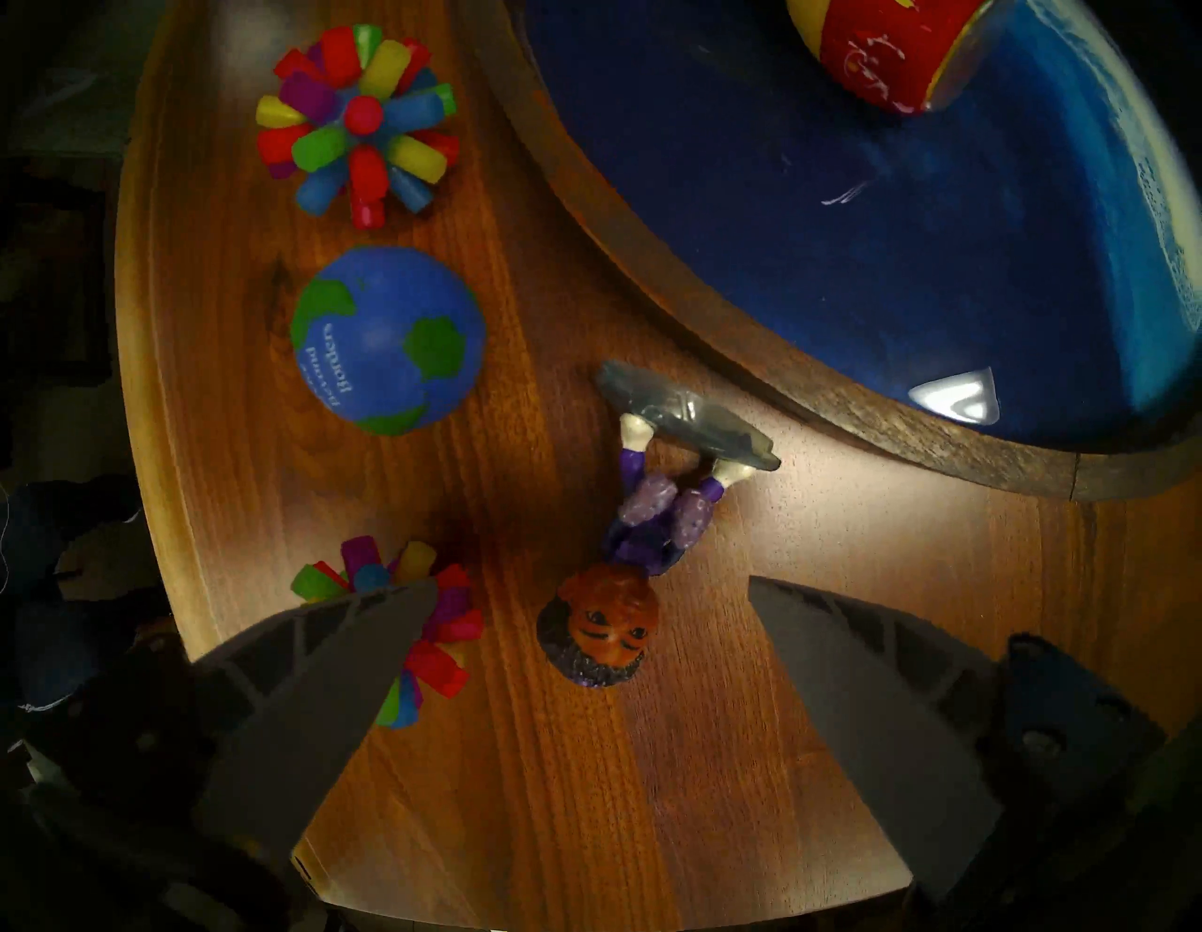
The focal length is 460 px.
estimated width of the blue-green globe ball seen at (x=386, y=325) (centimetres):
6
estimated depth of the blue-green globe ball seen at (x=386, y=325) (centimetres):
13
